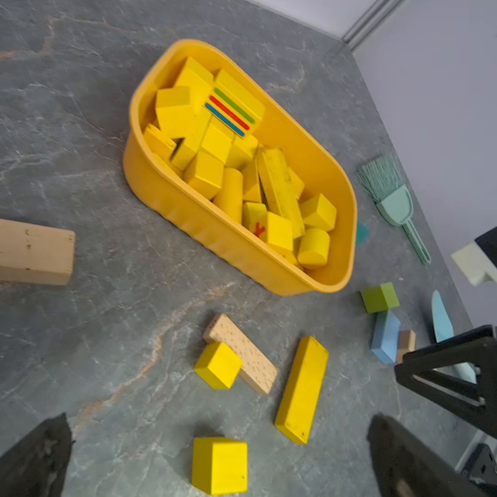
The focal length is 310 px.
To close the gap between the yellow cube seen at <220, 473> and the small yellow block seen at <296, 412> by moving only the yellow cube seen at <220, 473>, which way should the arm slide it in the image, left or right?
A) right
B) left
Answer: A
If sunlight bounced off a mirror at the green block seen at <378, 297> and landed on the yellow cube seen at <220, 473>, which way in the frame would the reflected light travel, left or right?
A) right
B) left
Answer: B
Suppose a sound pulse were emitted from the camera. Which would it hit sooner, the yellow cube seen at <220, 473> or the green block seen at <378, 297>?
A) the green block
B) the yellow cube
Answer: B
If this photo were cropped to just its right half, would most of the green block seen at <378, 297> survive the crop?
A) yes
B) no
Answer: A
